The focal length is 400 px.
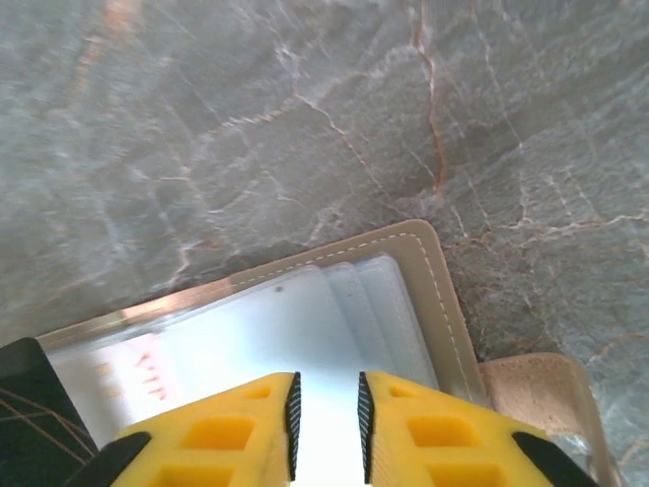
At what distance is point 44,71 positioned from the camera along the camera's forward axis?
0.123 meters

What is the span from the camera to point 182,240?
0.120m

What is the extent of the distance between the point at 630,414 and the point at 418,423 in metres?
0.062

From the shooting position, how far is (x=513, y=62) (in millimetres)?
86

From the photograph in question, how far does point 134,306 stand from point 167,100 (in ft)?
0.217

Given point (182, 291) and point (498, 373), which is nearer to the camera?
point (498, 373)

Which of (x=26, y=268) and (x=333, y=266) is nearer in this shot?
(x=333, y=266)

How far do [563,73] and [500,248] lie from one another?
4.0 centimetres

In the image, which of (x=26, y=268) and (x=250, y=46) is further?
(x=26, y=268)

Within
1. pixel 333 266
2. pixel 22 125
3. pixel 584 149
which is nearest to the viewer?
pixel 584 149

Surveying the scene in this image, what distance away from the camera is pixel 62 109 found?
12.4cm

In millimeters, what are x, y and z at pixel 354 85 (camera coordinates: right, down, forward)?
(6, -38, 97)

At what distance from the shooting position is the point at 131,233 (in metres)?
0.125

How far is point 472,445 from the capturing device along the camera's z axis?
0.211 ft

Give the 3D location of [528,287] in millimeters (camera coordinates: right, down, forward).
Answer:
(48, 11, 94)

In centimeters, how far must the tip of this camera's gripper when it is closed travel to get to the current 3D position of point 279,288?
2.7

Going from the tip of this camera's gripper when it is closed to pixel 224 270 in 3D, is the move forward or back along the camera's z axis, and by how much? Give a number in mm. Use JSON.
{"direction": "forward", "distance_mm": 25}

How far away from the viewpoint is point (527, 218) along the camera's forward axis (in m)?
0.091

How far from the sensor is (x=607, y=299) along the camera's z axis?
0.295 feet

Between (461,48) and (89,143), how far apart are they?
11.1 cm

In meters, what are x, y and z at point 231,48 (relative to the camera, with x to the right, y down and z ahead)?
(-0.026, -0.051, 0.104)

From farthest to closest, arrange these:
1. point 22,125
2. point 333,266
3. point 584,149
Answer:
point 22,125, point 333,266, point 584,149

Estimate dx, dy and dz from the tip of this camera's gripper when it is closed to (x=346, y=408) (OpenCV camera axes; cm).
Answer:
(0.4, 0.6, 0.4)

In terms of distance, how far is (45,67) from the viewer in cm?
12.2

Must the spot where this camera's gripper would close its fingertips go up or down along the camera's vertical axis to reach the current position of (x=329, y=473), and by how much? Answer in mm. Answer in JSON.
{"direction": "down", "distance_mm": 23}

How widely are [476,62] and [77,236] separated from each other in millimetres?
131

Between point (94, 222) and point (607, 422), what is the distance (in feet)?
0.513
